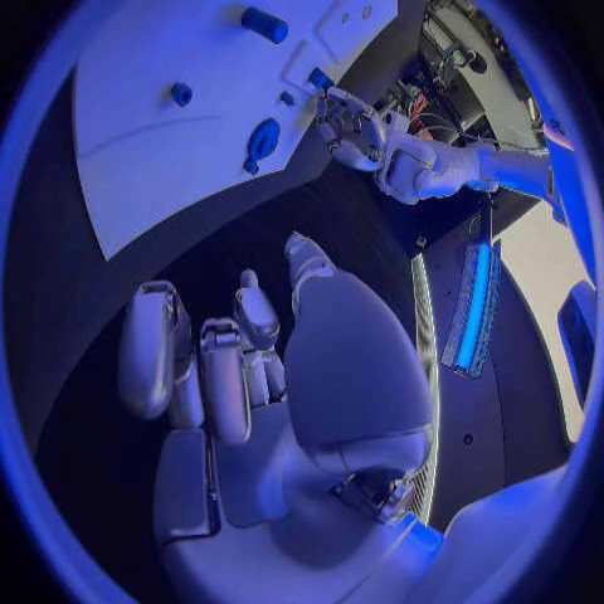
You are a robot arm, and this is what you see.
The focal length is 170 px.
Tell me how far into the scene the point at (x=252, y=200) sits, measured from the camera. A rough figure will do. approximately 15 inches
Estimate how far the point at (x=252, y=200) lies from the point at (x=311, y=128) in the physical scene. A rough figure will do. approximately 8 inches
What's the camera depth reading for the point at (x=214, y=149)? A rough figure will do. approximately 6 inches
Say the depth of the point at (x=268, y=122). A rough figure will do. approximately 8 inches
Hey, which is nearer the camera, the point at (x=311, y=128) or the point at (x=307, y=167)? the point at (x=311, y=128)
